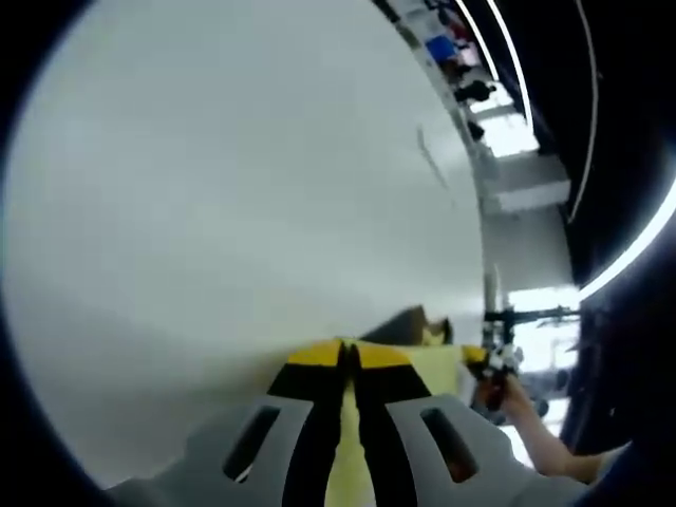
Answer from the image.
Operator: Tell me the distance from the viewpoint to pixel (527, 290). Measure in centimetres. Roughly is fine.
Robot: Close to 352 cm.
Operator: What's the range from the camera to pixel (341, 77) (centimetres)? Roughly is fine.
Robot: Roughly 19 cm from the viewpoint.
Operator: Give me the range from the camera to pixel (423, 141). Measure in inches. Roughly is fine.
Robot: It's roughly 15 in from the lens.
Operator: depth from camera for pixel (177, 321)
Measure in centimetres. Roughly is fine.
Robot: 7 cm from the camera.
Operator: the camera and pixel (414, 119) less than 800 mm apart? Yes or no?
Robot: Yes.
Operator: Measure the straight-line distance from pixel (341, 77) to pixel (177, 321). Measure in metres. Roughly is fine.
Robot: It comes to 0.26 m.
